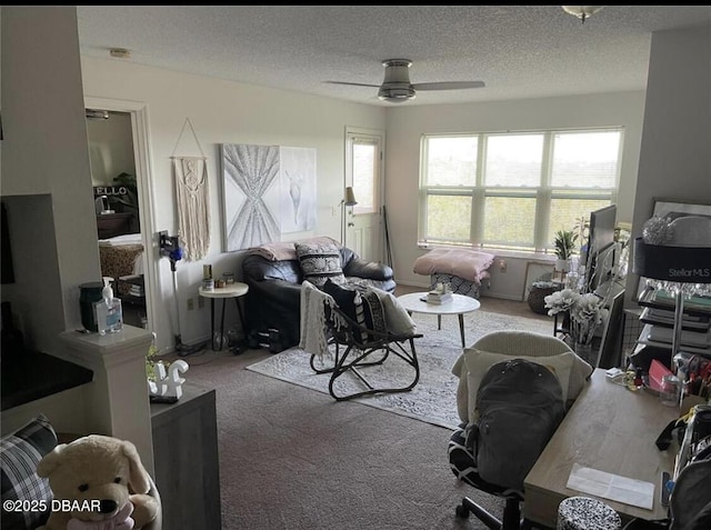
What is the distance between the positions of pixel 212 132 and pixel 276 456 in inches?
117

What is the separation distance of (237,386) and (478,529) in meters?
2.11

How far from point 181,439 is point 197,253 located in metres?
2.89

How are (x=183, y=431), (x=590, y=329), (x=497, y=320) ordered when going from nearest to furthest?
(x=183, y=431) < (x=590, y=329) < (x=497, y=320)

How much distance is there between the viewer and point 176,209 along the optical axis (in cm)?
438

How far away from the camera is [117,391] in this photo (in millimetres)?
1580

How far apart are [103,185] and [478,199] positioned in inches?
188

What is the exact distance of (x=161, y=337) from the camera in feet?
14.4

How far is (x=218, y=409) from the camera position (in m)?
3.42

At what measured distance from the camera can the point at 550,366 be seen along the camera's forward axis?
213 centimetres

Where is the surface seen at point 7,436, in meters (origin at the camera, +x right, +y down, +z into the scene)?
(-0.94, 0.46, 1.38)

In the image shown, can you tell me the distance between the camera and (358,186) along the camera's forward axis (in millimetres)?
6684

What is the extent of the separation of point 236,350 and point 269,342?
0.98ft

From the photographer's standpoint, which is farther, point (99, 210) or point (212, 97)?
point (99, 210)

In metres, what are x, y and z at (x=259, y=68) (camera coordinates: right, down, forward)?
(-0.77, -1.57, 4.08)

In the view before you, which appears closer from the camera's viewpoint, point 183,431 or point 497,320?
point 183,431

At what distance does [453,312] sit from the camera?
4.13 meters

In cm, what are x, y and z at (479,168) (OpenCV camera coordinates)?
(156, -122, 643)

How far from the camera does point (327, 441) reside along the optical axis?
10.0ft

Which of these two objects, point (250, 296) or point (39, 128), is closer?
point (39, 128)

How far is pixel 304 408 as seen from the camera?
347 cm

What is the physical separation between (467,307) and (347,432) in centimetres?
167

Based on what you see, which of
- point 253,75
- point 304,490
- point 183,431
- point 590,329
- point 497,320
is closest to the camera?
point 183,431
